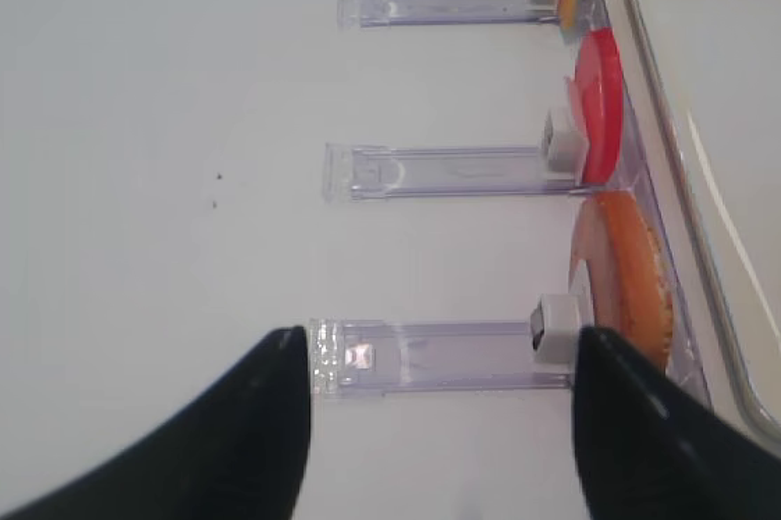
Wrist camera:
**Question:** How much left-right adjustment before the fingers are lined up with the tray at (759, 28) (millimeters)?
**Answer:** It's 197 mm to the right.

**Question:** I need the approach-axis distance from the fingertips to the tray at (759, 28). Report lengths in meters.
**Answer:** 0.318 m or so.

